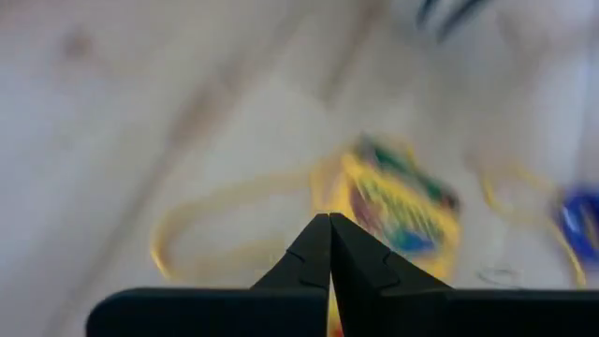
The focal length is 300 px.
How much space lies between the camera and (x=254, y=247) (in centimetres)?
14.3

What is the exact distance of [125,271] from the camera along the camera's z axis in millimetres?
126

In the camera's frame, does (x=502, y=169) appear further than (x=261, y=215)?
Yes

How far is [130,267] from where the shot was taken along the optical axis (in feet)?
0.417

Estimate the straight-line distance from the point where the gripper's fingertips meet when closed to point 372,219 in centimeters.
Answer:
6.0

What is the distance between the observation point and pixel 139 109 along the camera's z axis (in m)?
0.148

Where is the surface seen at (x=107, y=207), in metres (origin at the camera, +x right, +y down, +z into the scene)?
(-0.085, 0.016, 0.132)

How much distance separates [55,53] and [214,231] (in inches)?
4.57

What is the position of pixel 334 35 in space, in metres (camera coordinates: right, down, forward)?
(0.021, -0.088, 0.194)

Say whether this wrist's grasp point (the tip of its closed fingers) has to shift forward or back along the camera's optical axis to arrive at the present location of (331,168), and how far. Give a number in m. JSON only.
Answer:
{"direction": "forward", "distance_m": 0.056}

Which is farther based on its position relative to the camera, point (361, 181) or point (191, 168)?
point (361, 181)

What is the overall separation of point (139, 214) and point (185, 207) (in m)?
0.019

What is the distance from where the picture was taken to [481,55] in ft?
0.742

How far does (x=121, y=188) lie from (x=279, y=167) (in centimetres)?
7.4

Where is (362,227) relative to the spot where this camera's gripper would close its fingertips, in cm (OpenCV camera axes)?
(2.2, 1.0, 5.1)

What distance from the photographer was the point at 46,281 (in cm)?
11.8

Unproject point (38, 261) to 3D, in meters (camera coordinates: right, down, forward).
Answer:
(-0.105, 0.036, 0.120)

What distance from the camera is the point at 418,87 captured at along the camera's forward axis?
0.655ft

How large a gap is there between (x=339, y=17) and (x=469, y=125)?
0.113 meters

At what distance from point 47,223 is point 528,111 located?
29.6 centimetres

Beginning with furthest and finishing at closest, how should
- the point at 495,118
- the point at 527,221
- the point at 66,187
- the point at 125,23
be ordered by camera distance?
1. the point at 495,118
2. the point at 527,221
3. the point at 125,23
4. the point at 66,187

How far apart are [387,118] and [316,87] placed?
0.047 metres

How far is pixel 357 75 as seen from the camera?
0.621ft

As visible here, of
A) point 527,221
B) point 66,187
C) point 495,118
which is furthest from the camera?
point 495,118

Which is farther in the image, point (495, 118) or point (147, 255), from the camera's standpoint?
point (495, 118)

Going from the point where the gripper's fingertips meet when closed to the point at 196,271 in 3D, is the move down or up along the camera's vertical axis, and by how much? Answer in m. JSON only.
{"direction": "down", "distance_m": 0.025}

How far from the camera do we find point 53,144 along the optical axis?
133mm
